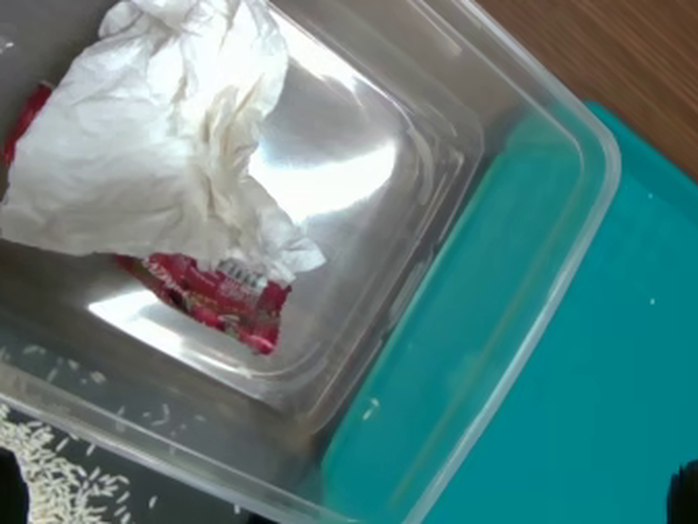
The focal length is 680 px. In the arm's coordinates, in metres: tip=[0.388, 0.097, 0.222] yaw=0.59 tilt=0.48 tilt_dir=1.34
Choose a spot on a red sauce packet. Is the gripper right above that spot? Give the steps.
Red sauce packet: at (226, 297)
Going straight down, the gripper lands at: (184, 272)
Gap right in the picture ≈ 0.017 m
Gap up in the picture ≈ -0.011 m
Picture right, in the arm's axes = (cos(yaw), sin(yaw)) = (cos(0.59), sin(0.59)) = (0.831, 0.556)
Picture up, in the arm's axes = (-sin(yaw), cos(yaw)) = (-0.556, 0.831)
Move = gap right * picture right + gap up * picture up = 0.017 * (0.831, 0.556) + (-0.011) * (-0.556, 0.831) = (0.020, 0.000) m
Goal = tip + move = (0.388, 0.097) + (0.020, 0.000) = (0.408, 0.097) m
Distance to move = sqrt(0.020^2 + 0.000^2) = 0.02000 m
Lined up (within 0.02 m)? 0.02000 >= 0.02, so no
